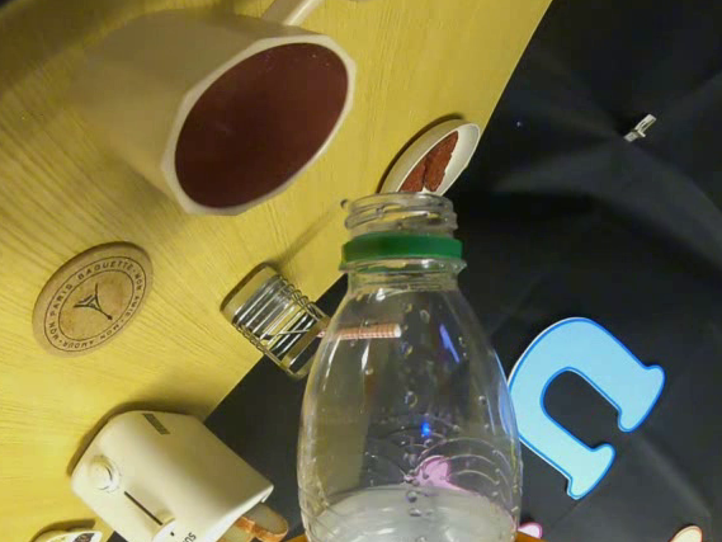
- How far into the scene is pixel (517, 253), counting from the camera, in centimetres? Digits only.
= 75.7
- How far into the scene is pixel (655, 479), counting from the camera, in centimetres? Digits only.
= 57.1
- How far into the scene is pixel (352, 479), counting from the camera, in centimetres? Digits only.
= 8.5
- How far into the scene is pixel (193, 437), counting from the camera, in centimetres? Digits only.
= 35.5
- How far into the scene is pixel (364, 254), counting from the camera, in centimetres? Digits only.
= 10.4
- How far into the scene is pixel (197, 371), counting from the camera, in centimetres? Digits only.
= 43.6
